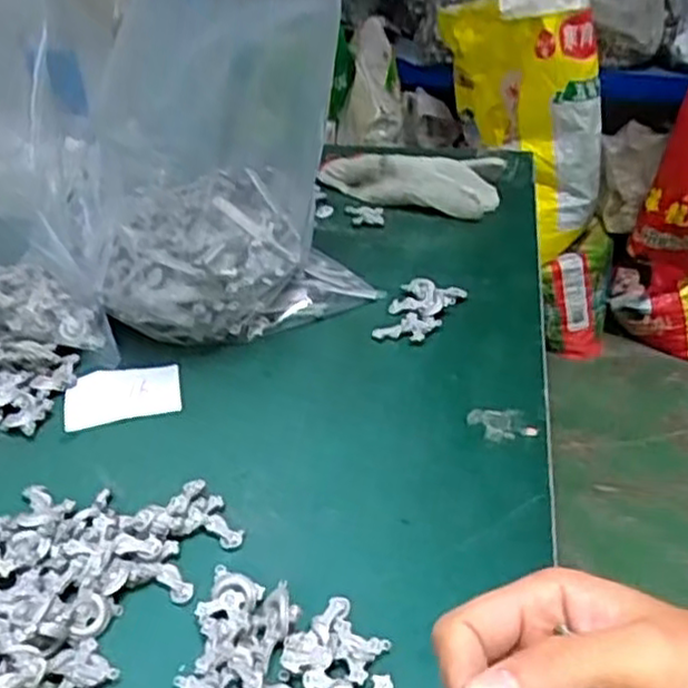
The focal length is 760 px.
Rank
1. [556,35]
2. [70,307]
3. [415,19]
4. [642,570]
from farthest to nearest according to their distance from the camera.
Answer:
[415,19] → [556,35] → [642,570] → [70,307]

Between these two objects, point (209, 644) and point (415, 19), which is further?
point (415, 19)

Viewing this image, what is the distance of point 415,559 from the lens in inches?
15.79

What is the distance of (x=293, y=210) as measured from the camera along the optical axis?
0.646 metres

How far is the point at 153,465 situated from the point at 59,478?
0.056 meters

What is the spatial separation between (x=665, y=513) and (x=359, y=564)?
3.732 feet

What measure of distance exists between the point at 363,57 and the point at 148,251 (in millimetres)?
1352

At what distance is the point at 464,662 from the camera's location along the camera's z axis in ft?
0.664

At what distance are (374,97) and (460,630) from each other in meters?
1.660

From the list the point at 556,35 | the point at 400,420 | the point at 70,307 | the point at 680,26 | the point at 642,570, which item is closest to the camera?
the point at 400,420

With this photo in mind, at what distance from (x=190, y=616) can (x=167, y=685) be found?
37 millimetres

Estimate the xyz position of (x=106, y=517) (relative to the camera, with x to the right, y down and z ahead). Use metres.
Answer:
(-0.128, 0.094, 0.416)

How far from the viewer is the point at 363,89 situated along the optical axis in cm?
174.0

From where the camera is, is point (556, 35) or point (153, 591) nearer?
point (153, 591)

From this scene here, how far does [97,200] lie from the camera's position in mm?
599

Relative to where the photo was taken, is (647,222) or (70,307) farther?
(647,222)

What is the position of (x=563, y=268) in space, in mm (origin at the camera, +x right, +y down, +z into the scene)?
(518, -176, 1762)

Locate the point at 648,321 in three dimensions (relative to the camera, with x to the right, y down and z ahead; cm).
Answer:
(74.4, -5.6, 180.2)

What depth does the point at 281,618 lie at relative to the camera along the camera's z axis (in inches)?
14.13

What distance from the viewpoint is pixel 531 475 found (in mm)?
447

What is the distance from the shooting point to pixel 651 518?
1338 millimetres

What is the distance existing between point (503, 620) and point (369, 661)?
148 mm

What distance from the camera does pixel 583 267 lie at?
1.778 m
